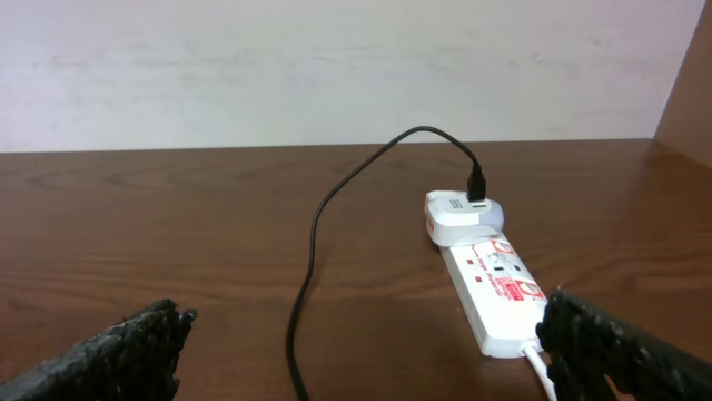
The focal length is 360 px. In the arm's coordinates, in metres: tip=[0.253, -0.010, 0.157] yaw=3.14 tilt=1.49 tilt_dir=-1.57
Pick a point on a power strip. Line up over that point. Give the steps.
Power strip: at (498, 292)
Spot straight below the gripper: below the picture
Error right in the picture ≈ 0.117 m
Error up in the picture ≈ 0.156 m
Picture right, in the arm's axes = (cos(yaw), sin(yaw)) = (cos(3.14), sin(3.14)) = (-1.000, 0.002)
Picture up, in the arm's axes = (-sin(yaw), cos(yaw)) = (-0.002, -1.000)
Move = error right × picture right + error up × picture up = 0.117 × (-1.000, 0.002) + 0.156 × (-0.002, -1.000) = (-0.117, -0.156) m
New position = tip + move = (0.253, -0.010) + (-0.117, -0.156) = (0.136, -0.166) m
Length of the move = √((-0.117)² + (-0.156)²) = 0.195 m
Lined up before the move (within 0.02 m)? 0.195 ≥ 0.02, so no
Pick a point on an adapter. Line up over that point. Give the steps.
Adapter: at (462, 213)
Spot straight below the gripper: below the picture
Error right in the picture ≈ 0.100 m
Error up in the picture ≈ 0.225 m
Picture right, in the arm's axes = (cos(yaw), sin(yaw)) = (cos(3.14), sin(3.14)) = (-1.000, 0.002)
Picture up, in the arm's axes = (-sin(yaw), cos(yaw)) = (-0.002, -1.000)
Move = error right × picture right + error up × picture up = 0.100 × (-1.000, 0.002) + 0.225 × (-0.002, -1.000) = (-0.100, -0.225) m
New position = tip + move = (0.253, -0.010) + (-0.100, -0.225) = (0.153, -0.235) m
Length of the move = √((-0.100)² + (-0.225)²) = 0.246 m
Lined up before the move (within 0.02 m)? 0.246 ≥ 0.02, so no
